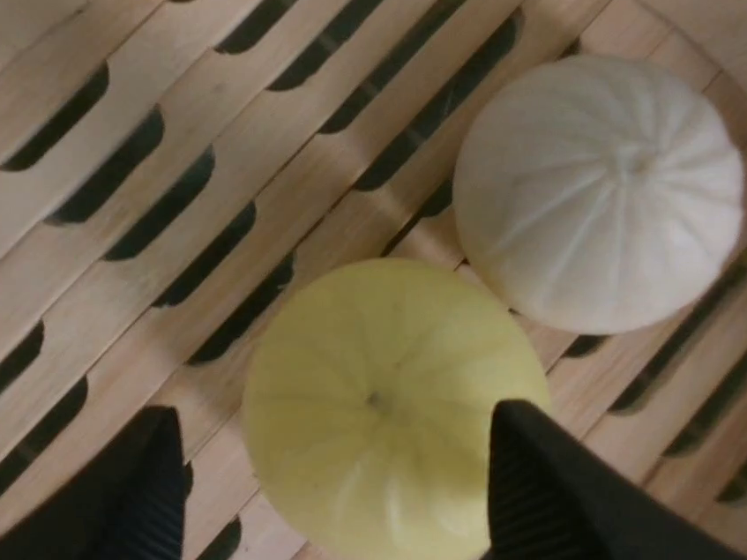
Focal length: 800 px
How broad is the off-white pleated bun at 601,190? A rough figure will do.
5 cm
The off-white pleated bun at 601,190 to the pale yellow pleated bun at 391,401, how far? A rough figure will do.
5 cm
Tell me how far into the scene the off-white pleated bun at 601,190 sits, measured from the camera. A rough figure will do.
14 cm
depth from camera for the pale yellow pleated bun at 391,401
A rough figure will do.
13 cm
